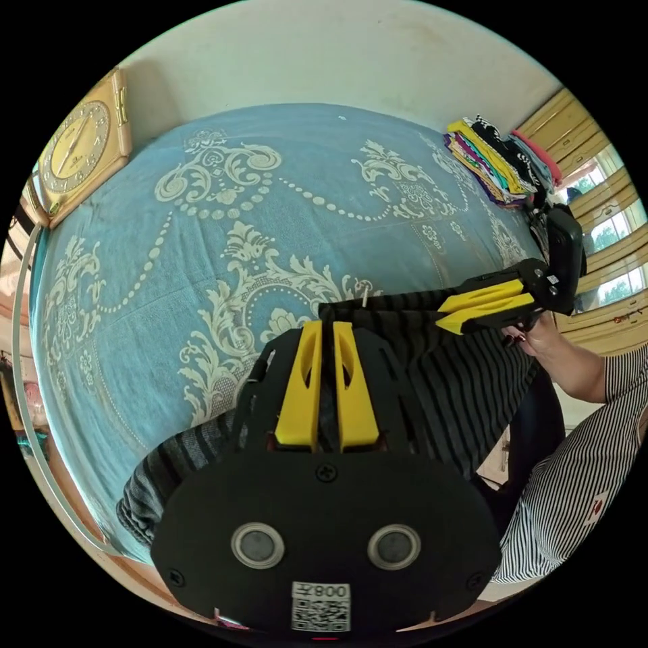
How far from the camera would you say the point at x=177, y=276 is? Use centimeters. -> 29.1cm
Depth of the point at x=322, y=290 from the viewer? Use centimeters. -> 35.6cm
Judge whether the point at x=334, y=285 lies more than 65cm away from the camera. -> no
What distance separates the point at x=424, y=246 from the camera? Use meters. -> 0.450m
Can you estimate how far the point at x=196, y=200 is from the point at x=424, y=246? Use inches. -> 23.2in
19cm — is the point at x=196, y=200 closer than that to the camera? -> no
